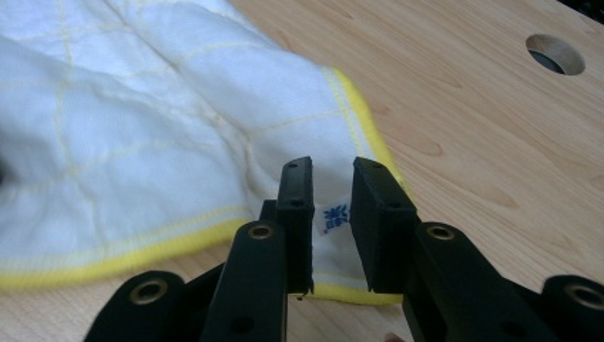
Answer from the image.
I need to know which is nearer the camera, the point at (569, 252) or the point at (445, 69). The point at (569, 252)
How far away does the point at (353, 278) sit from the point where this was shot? 13.7 cm
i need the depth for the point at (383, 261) 7.8 cm
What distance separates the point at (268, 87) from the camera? 15.5 cm
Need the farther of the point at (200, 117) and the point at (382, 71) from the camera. The point at (382, 71)
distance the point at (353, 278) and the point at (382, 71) 14.6 cm
